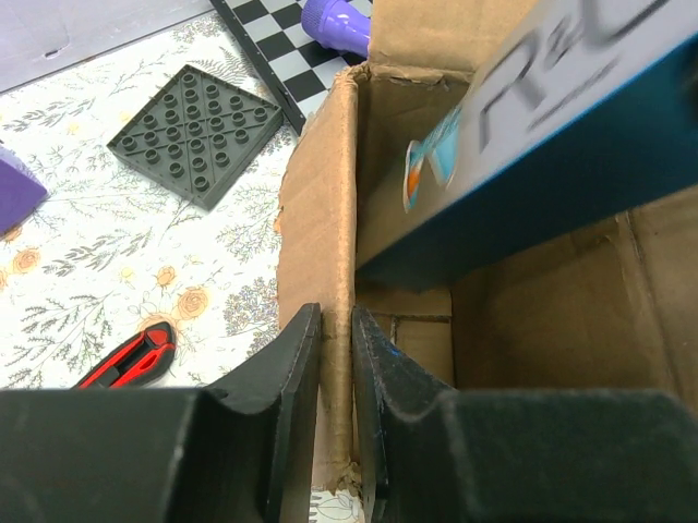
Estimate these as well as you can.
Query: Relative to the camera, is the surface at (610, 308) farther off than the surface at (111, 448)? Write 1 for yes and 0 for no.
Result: 1
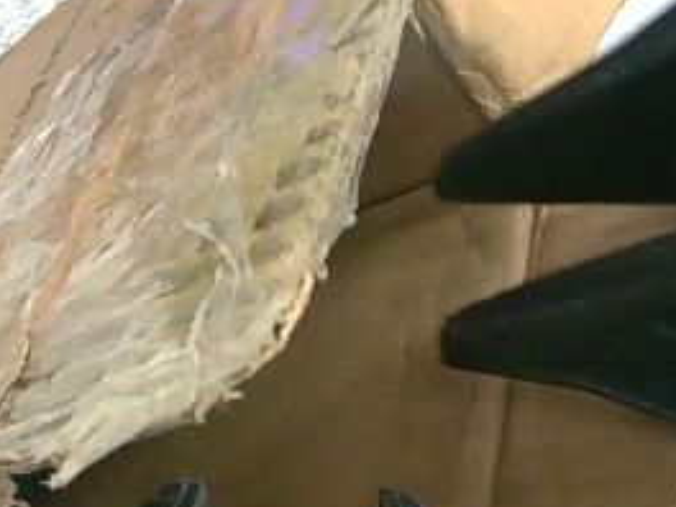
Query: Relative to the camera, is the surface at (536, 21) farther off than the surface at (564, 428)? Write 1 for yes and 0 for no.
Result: 1
